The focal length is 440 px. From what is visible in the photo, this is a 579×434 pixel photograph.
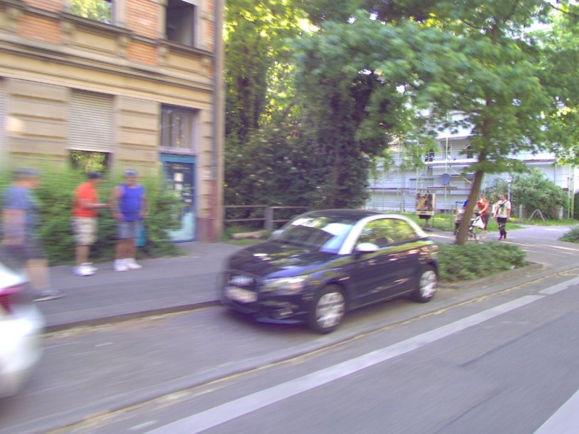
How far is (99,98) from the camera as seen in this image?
32.8 ft

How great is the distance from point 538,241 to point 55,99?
16.4m

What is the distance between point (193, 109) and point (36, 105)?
13.4ft

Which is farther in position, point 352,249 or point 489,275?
point 489,275

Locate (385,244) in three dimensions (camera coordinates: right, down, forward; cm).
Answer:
(133, 36, 635)

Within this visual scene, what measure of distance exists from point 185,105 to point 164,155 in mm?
1443

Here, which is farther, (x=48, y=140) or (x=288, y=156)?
(x=288, y=156)

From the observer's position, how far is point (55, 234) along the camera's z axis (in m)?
7.95

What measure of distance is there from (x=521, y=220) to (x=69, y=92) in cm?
2738

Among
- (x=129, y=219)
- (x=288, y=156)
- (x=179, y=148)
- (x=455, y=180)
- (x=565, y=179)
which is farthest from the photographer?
(x=455, y=180)

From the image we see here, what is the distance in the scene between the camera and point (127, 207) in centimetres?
782

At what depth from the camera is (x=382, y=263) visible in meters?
6.32

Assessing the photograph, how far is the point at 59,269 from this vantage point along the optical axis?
7468mm

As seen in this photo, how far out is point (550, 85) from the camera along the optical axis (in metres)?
10.2

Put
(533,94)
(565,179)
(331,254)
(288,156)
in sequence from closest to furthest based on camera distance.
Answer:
1. (331,254)
2. (533,94)
3. (288,156)
4. (565,179)

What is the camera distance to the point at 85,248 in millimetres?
7307

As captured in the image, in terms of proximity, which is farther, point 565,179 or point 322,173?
point 565,179

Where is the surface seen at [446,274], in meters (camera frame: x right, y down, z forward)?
(3.06, 1.09, 8.99)

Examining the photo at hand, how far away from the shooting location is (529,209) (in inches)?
1151

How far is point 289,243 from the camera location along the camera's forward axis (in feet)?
20.0

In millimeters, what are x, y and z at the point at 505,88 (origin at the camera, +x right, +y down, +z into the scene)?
(4028, -2332, 8536)

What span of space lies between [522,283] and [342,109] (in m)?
7.79

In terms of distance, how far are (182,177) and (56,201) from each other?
4.09 m
